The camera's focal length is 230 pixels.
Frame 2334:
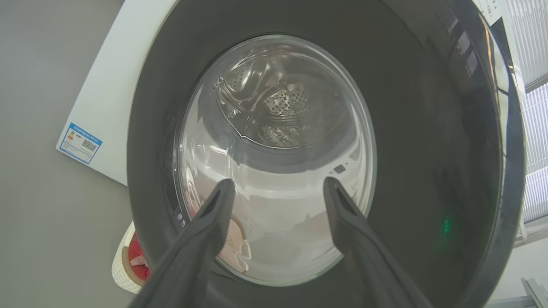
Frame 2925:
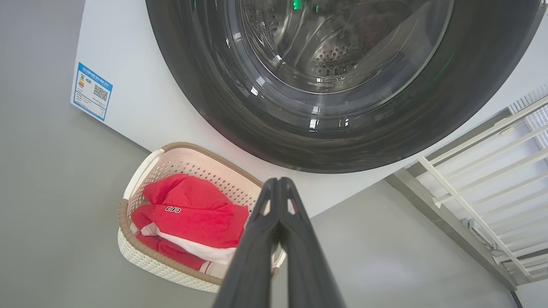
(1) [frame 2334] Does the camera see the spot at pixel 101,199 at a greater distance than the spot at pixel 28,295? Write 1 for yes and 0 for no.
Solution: 1
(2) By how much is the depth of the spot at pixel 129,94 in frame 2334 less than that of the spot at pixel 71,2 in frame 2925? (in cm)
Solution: 22.5 cm.
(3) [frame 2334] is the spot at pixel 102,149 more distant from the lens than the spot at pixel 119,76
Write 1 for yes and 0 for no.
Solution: 1
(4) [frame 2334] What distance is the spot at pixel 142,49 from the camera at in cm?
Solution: 35.6 cm.
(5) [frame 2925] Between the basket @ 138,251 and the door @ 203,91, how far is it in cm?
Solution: 23.7 cm.
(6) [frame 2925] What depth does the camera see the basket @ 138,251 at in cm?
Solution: 29.9 cm.
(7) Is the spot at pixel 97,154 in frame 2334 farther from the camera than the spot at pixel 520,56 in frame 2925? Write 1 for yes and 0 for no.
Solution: 1
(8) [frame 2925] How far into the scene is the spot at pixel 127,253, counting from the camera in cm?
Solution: 31.5 cm.
